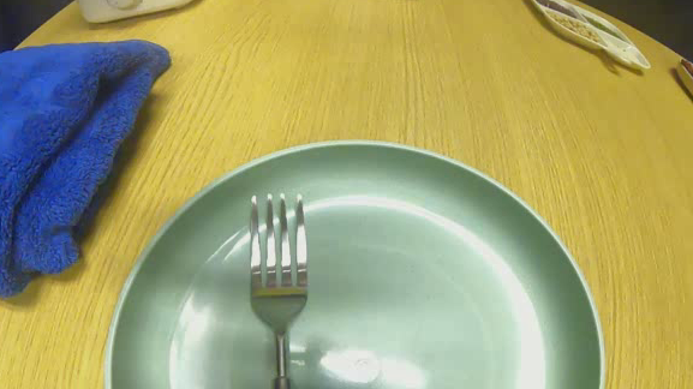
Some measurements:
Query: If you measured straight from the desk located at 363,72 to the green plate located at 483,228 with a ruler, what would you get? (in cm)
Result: ~15.0cm
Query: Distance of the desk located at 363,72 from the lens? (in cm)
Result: ~25.7cm
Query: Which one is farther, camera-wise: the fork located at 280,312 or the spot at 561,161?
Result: the spot at 561,161
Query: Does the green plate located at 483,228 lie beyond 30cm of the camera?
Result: no
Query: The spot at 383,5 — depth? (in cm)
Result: ~33.5cm
